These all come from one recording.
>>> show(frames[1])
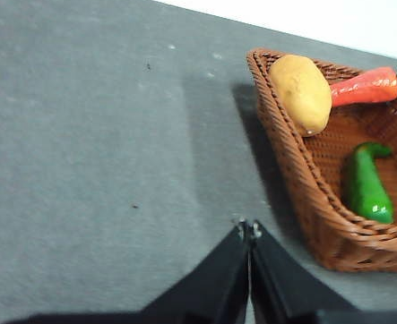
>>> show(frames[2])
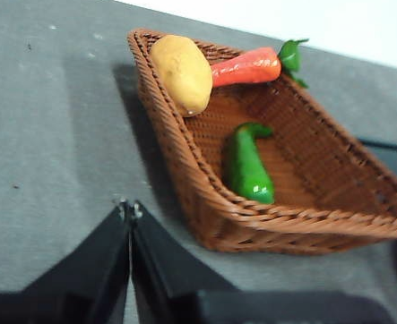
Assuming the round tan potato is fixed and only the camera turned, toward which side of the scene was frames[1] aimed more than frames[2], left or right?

left

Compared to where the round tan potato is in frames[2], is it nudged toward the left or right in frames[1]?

right

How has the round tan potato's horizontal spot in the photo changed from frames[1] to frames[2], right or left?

left

